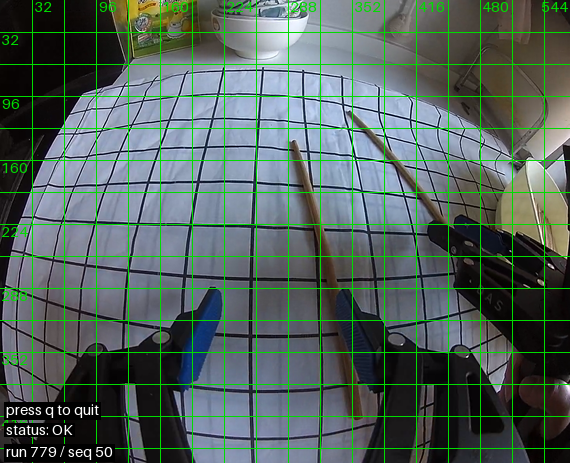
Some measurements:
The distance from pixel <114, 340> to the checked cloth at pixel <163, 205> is 11.5 cm.
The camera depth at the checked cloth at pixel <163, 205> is 17.5 cm.
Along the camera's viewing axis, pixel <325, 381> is 13.8 cm out.
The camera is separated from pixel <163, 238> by 16.4 cm.
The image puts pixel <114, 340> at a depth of 12.8 cm.
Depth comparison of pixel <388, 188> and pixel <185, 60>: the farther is pixel <185, 60>.
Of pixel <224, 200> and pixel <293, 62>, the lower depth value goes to pixel <224, 200>.
